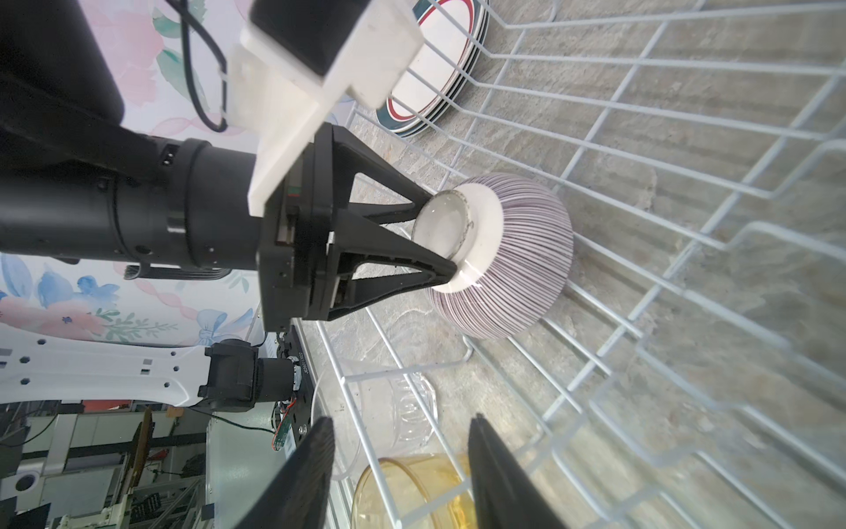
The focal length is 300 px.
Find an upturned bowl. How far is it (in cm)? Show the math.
Position in the image: (517, 256)
Edge pixels: (475, 177), (521, 331)
Size in pixels = √((521 − 475)² + (331 − 177)²) = 161 px
True size ≈ 9.4 cm
Distance from the camera = focal length × true size / size in pixels = 300 × 9.4 / 161 = 17.5 cm
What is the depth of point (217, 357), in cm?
40.8
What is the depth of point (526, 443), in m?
0.207
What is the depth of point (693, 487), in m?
0.146
